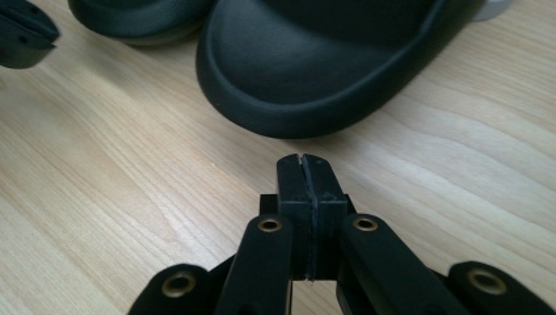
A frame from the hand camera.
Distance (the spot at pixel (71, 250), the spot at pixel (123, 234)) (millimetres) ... 28
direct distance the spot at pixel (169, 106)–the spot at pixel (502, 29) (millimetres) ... 177
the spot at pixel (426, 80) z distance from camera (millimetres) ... 141
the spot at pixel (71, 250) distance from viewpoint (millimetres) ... 140
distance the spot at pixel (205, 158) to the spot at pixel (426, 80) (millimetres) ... 117
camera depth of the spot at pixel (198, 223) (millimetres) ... 136
